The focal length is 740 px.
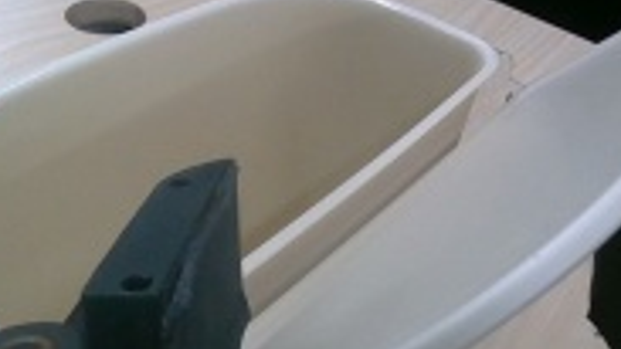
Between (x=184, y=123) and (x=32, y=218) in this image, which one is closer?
(x=32, y=218)

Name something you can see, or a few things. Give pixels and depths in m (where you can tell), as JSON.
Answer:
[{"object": "bin", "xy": [35, 160], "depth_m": 0.179}, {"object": "cream lid", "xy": [527, 204]}]

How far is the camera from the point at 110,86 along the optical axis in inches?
7.49

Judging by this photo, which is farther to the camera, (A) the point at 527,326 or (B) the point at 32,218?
(A) the point at 527,326

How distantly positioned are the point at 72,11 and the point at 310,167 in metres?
0.290

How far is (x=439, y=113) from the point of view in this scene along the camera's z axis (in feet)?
0.611

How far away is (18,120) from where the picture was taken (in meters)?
0.171

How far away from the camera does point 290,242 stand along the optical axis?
13.6cm

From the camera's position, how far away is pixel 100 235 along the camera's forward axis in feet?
0.672

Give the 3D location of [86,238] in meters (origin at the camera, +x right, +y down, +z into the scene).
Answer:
(-0.060, 0.017, 0.201)

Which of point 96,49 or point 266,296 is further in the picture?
point 96,49

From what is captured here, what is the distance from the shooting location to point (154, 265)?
77mm

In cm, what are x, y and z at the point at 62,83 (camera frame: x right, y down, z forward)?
(-5.9, -2.2, 17.8)

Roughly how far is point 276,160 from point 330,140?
0.019 metres

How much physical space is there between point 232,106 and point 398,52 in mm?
54

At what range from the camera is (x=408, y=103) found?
23.0 cm

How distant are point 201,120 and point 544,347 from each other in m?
0.184

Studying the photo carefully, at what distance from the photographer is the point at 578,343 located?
0.314 meters
